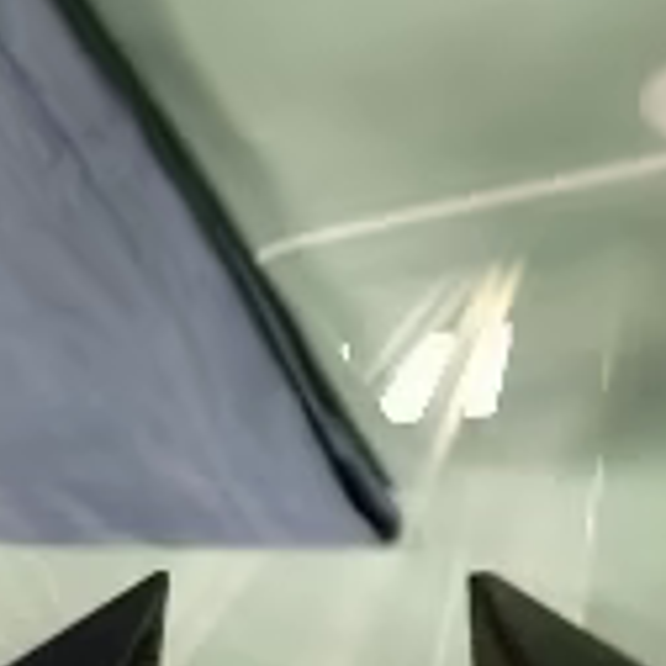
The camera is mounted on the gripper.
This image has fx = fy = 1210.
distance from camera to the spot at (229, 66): 16.7 cm
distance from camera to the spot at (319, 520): 22.5 cm
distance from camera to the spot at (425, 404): 19.1 cm
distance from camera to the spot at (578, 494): 18.7 cm
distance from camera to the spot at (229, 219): 18.6 cm
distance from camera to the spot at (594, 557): 19.4 cm
